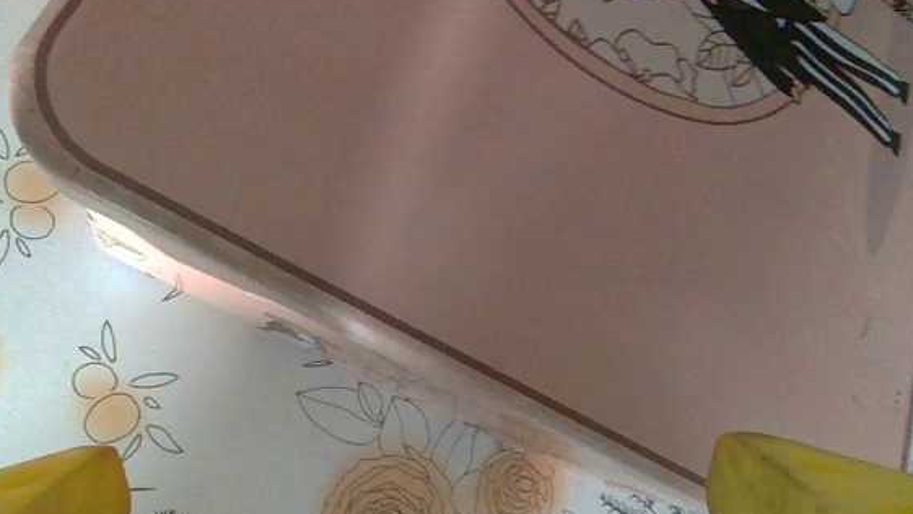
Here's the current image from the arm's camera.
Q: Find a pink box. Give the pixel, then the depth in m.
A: (448, 142), 0.102 m
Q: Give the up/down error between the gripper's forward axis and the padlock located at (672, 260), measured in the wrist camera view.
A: padlock not visible
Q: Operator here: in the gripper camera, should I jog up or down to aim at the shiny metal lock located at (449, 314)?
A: shiny metal lock not visible
